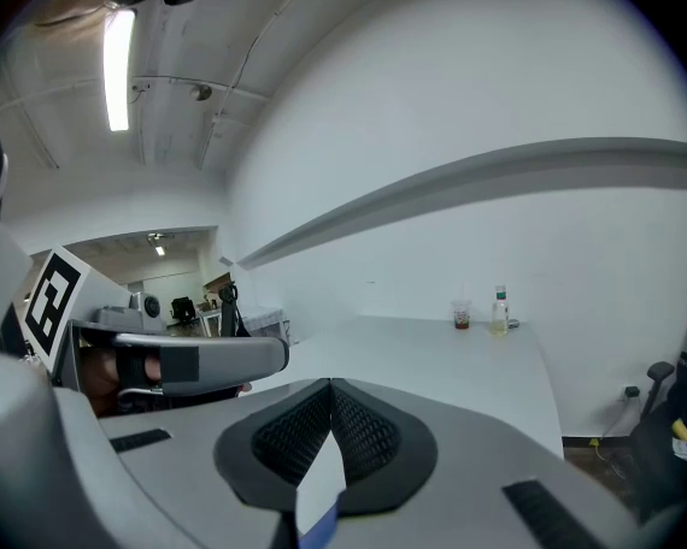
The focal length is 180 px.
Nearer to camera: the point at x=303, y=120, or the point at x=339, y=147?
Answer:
The nearer to the camera, of the point at x=303, y=120 and the point at x=339, y=147, is the point at x=339, y=147.
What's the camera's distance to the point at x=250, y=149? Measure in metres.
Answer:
The point at x=250, y=149 is at a depth of 1.82 metres.
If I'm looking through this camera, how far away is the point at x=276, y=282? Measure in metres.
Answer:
From where the picture was taken, the point at x=276, y=282 is about 2.02 metres away.
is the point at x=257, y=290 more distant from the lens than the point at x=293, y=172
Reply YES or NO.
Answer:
YES
